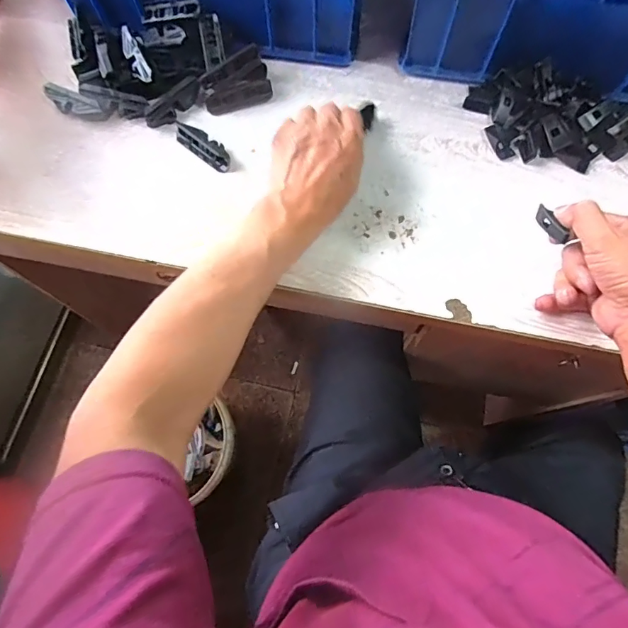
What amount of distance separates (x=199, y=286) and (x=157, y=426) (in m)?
0.108

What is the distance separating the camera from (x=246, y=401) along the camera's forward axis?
1.155m

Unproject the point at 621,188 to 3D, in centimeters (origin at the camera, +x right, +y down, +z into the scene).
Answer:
(31.2, -12.7, 44.4)

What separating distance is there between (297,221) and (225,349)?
0.126m

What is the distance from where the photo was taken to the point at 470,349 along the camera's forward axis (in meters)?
0.743

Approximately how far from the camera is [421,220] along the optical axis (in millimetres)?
440

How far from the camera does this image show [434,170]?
18.16 inches

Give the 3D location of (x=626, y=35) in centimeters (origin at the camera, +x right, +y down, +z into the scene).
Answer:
(32.0, -28.5, 44.9)

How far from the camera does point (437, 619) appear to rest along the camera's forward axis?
24.7 cm

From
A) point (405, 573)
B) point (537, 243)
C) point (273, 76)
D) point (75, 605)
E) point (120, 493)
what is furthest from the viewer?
point (273, 76)

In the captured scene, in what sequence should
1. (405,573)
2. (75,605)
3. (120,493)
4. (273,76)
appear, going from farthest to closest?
(273,76) → (405,573) → (120,493) → (75,605)

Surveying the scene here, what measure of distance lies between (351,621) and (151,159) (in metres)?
0.449

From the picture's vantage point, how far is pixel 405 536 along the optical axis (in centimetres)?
34.9

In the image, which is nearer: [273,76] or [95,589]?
[95,589]

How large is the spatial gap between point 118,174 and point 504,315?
0.415 m

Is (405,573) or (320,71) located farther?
(320,71)

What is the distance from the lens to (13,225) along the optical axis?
0.438 meters

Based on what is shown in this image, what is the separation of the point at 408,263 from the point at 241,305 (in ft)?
0.564

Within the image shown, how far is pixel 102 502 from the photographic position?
0.775ft

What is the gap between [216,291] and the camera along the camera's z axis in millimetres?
337

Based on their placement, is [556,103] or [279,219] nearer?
[279,219]

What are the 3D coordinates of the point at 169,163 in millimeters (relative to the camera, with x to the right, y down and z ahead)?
(-154, -160, 466)

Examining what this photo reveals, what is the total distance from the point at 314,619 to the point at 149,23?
0.569m
